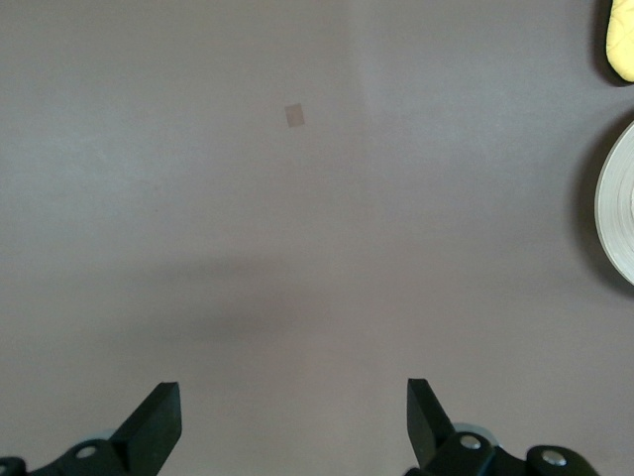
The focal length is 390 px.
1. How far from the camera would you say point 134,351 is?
About 61.7 centimetres from the camera.
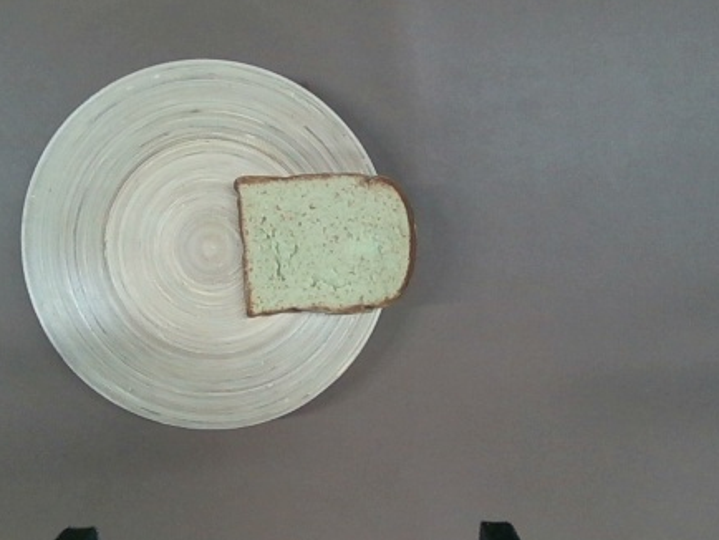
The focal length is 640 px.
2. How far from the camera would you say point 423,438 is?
About 57.5 centimetres from the camera.
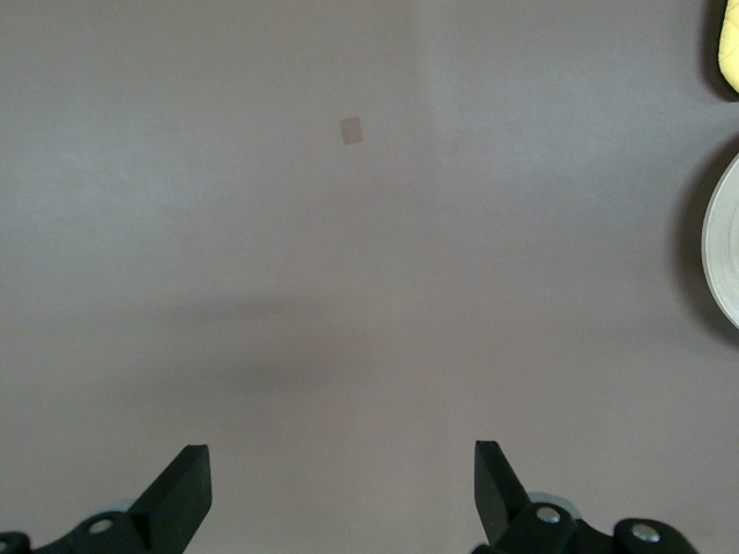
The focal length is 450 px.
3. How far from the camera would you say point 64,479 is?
About 64.2 centimetres from the camera.
